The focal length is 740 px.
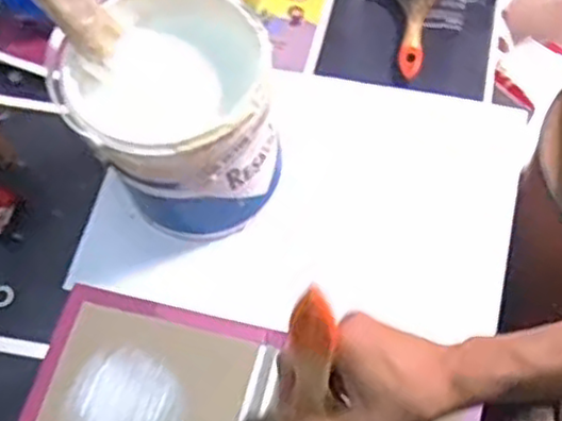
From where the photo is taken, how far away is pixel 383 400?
0.441 metres

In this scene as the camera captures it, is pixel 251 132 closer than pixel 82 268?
Yes

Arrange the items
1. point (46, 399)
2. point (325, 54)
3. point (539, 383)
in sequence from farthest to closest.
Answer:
point (325, 54)
point (46, 399)
point (539, 383)

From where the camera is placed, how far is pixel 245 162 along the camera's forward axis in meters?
0.714

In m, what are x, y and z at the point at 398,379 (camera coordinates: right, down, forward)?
(0.072, 0.103, 0.438)

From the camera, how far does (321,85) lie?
889 millimetres

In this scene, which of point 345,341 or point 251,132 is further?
point 251,132

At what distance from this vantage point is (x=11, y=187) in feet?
2.814

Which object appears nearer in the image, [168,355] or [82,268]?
[168,355]

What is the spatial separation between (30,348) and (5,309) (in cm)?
6.2

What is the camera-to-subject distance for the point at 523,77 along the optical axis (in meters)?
1.291

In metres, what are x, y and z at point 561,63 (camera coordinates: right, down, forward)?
(0.554, -0.292, 1.440)

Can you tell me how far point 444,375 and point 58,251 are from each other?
1.729 ft

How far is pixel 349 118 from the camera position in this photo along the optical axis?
878mm

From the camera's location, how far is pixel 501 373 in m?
0.429

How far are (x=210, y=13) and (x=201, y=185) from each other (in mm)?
158

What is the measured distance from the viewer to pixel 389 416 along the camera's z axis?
441 millimetres

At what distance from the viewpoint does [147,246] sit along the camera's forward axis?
2.714ft

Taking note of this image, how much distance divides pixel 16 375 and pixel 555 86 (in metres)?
1.022

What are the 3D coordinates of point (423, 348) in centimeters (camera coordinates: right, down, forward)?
(8.8, 8.6, 44.7)

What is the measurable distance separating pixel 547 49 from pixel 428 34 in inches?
25.62

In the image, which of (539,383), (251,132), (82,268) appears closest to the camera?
(539,383)

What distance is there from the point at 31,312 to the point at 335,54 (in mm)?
453
